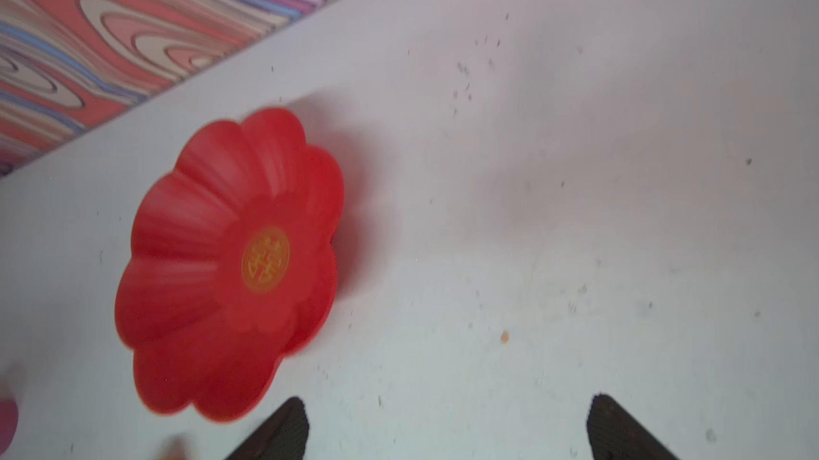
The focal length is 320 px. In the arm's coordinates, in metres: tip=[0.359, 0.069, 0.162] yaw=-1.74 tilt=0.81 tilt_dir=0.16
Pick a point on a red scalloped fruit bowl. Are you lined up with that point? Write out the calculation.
Red scalloped fruit bowl: at (229, 280)
Spot straight below the gripper: (511, 364)
Offset right in the image ~ -0.285 m
Offset up in the image ~ 0.073 m
Image right, in the arm's axes = (cos(yaw), sin(yaw)) = (cos(-1.74), sin(-1.74)) = (-0.168, -0.986)
Image up, in the arm's axes = (-sin(yaw), cos(yaw)) = (0.986, -0.168)
Move = offset right * image right + offset up * image up = -0.285 * (-0.168, -0.986) + 0.073 * (0.986, -0.168) = (0.120, 0.269) m
Goal = tip + move = (0.359, 0.069) + (0.120, 0.269) = (0.479, 0.338) m
Length of the move = sqrt(0.120**2 + 0.269**2) = 0.295 m
Lined up (within 0.02 m)? 0.295 >= 0.02, so no
